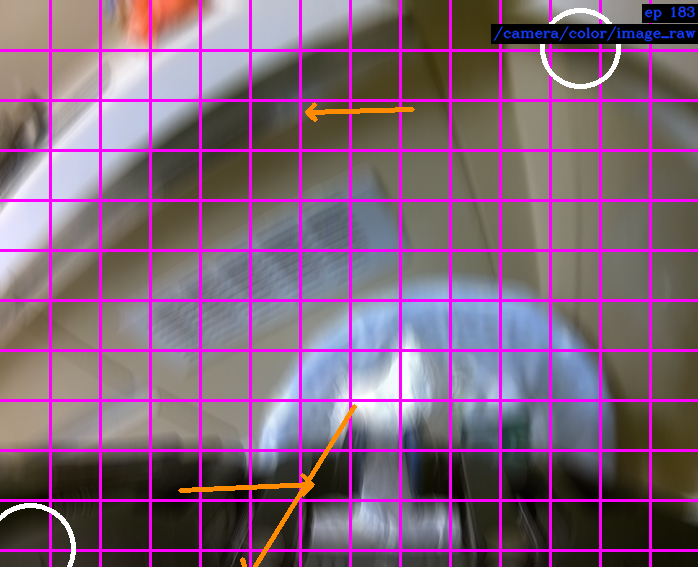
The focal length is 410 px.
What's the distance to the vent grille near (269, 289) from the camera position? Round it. ~33 cm
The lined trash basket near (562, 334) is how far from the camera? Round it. ~25 cm
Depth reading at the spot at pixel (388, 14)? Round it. ~20 cm
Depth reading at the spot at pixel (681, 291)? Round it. ~14 cm
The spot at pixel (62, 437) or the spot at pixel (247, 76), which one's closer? The spot at pixel (247, 76)
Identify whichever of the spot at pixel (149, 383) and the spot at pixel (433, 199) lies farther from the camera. The spot at pixel (149, 383)
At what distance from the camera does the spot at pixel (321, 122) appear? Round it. ~24 cm
